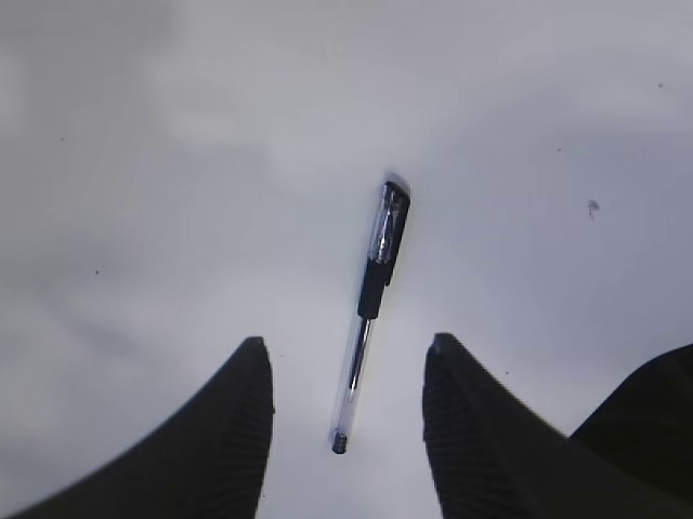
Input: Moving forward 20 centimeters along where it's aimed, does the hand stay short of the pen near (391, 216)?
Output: no
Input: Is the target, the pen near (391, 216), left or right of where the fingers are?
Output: right
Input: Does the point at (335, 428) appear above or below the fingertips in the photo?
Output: below
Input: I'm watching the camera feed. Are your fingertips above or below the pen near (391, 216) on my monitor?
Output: below
